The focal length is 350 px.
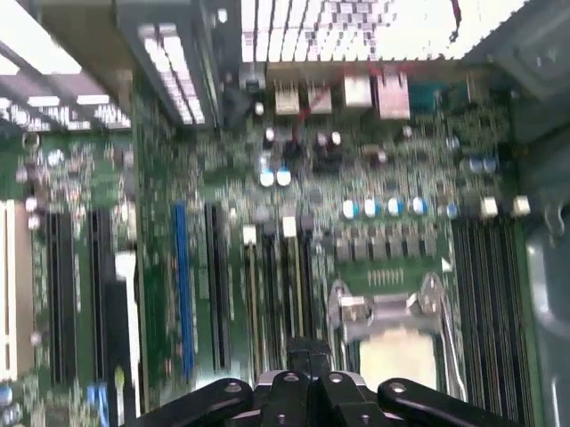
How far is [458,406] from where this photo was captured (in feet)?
0.313

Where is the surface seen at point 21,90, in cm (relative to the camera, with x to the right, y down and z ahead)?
(-10.6, -5.2, 14.1)

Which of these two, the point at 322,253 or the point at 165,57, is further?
the point at 322,253

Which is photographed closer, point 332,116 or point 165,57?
point 165,57

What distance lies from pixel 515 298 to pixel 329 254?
0.376 ft

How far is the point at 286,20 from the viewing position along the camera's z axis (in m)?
0.136

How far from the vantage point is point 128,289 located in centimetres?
12.3

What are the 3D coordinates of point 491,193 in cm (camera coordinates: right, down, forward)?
(12.7, -1.5, 21.4)

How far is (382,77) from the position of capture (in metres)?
0.181

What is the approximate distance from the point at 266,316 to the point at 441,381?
0.347 feet

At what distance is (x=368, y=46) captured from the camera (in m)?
0.160

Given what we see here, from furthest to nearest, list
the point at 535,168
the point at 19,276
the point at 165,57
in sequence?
the point at 535,168, the point at 19,276, the point at 165,57

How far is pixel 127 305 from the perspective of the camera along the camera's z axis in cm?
12.3

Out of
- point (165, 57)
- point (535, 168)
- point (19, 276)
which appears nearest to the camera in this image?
point (165, 57)

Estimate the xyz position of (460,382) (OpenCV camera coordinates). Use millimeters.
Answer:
(102, 95, 201)

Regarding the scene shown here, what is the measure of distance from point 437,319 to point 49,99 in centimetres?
22.4

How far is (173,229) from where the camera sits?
0.575 ft

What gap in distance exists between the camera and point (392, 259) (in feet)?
0.672

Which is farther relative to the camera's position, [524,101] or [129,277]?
[524,101]

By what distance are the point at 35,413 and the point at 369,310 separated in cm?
18.4

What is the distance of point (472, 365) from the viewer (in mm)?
204

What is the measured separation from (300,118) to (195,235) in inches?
3.43

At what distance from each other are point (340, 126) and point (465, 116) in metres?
0.081
